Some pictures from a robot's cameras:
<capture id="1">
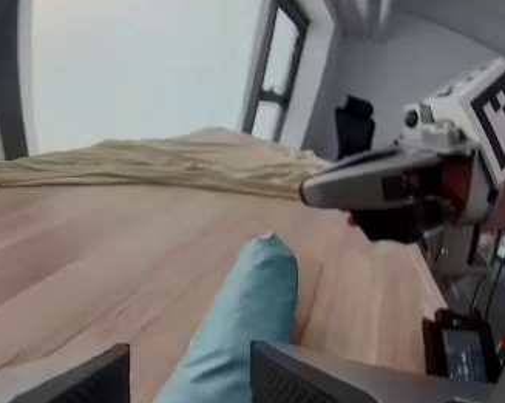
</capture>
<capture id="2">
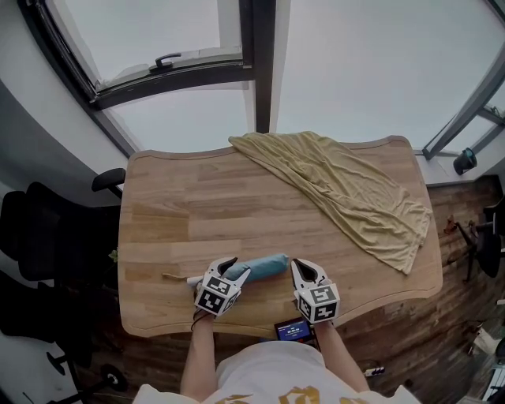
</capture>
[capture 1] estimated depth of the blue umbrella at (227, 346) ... 12 cm
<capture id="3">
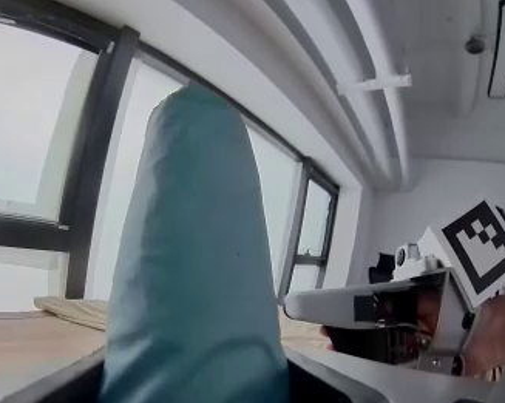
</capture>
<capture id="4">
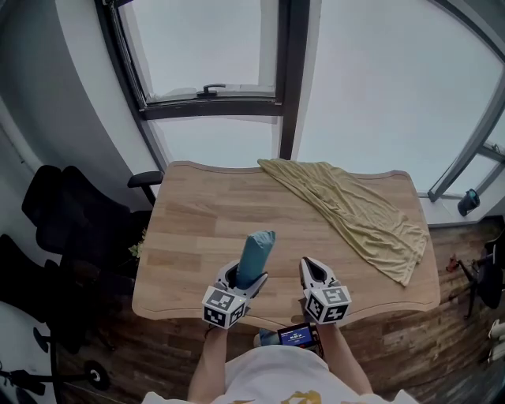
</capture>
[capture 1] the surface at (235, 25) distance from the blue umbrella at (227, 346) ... 175 cm
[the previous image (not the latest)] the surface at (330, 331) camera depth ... 20 cm
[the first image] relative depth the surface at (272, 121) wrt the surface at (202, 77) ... 140 cm
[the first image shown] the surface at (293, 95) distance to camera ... 263 cm
